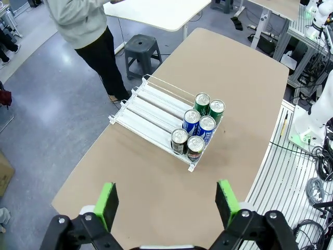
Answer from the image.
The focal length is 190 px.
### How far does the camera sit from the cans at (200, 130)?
Approx. 0.58 meters.

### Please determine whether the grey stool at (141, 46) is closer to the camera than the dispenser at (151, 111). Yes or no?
No.

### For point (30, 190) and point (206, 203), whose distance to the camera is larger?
Point (30, 190).

